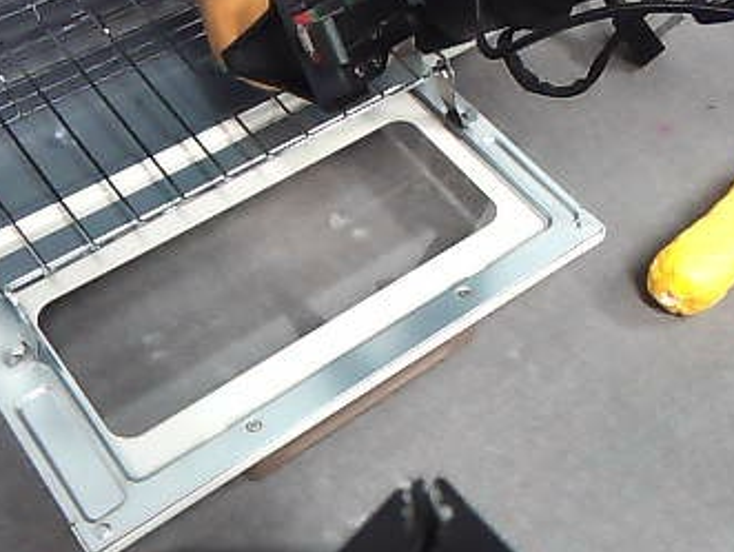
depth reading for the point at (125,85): 57.9cm
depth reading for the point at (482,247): 50.2cm
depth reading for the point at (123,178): 52.0cm
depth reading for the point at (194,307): 53.2cm
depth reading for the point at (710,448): 48.1cm
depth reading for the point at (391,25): 43.3cm
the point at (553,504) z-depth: 46.6cm
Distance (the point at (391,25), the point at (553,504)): 23.0cm
